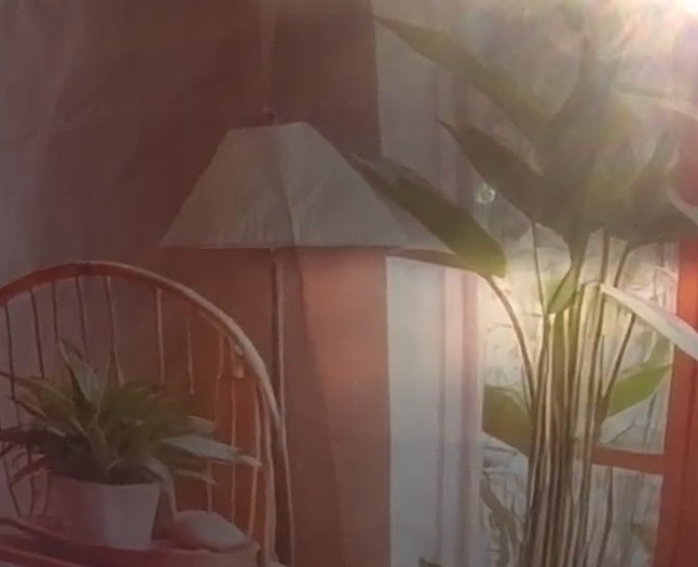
point-to-point distance the surface at (618,444)–the surface at (141,452) (centimeters)	50.9
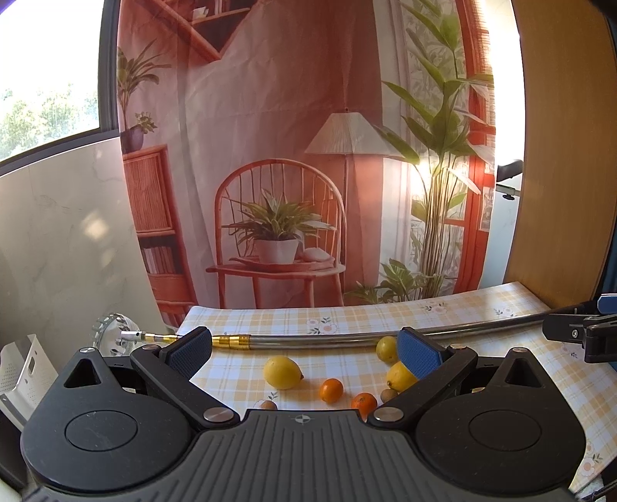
point-to-point distance the surface at (453,221)–the surface at (104,85) (centimeters)	153.4
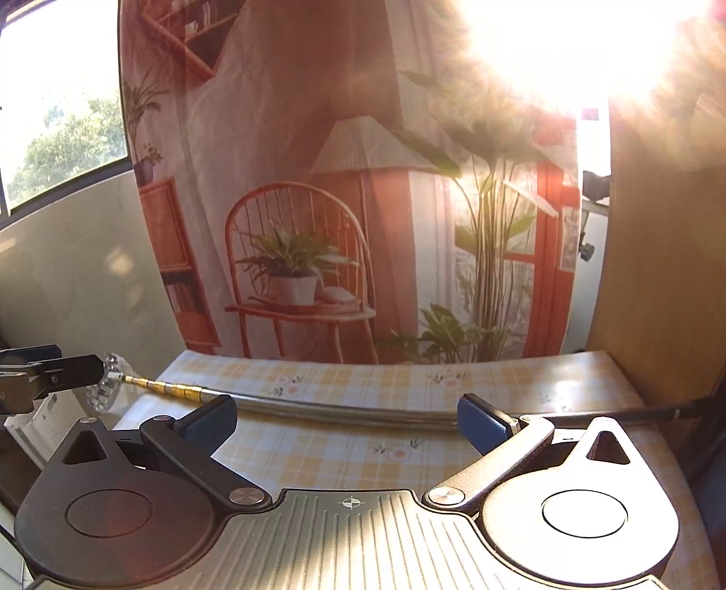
point-to-point distance the surface at (406,70)–the surface at (316,221) (centimeters)	41.9
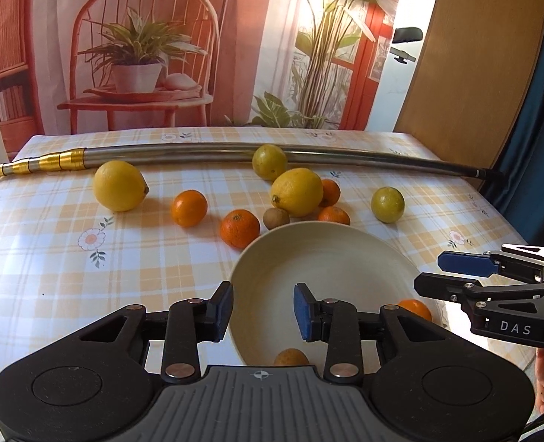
point-to-point distance the surface at (234,156)–the surface at (263,169) (centimeters)	5.6
